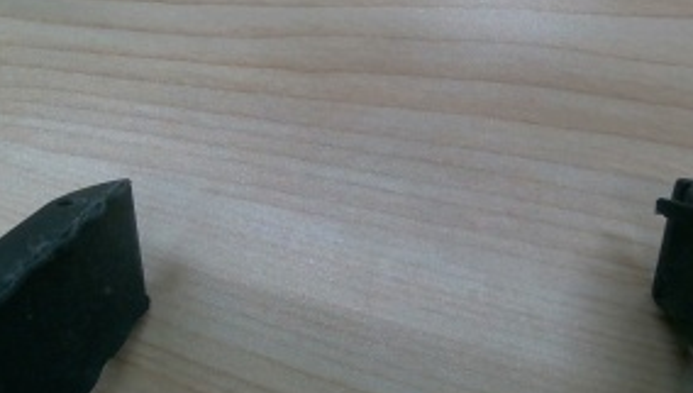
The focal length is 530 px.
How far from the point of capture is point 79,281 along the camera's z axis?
0.224 feet

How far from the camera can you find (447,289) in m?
0.096

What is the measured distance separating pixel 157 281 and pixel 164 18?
0.208 feet

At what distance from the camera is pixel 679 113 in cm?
11.0

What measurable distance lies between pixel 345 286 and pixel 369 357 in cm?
1.3

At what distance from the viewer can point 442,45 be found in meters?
0.118

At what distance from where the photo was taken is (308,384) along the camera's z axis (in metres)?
0.090

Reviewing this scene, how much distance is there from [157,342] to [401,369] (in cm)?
4.2

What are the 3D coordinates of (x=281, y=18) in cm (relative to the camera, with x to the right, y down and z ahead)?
(-1.5, -4.2, 12.3)

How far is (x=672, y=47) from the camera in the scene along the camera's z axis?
0.384ft

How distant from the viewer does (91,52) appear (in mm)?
120

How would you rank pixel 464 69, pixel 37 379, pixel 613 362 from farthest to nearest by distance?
pixel 464 69 → pixel 613 362 → pixel 37 379

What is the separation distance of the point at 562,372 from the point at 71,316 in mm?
76

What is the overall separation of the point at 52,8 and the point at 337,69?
0.072 meters

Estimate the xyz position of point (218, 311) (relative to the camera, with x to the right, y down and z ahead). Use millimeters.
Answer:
(-23, 20, 96)

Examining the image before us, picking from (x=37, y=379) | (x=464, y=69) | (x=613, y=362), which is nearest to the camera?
(x=37, y=379)

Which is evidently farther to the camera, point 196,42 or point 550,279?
point 196,42

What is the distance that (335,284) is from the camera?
3.82 inches

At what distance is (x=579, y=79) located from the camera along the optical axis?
114mm

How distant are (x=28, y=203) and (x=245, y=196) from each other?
0.043m

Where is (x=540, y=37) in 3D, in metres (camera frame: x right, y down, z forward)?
(0.045, -0.036, 0.119)

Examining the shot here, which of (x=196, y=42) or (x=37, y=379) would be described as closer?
(x=37, y=379)

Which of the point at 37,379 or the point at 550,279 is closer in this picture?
the point at 37,379
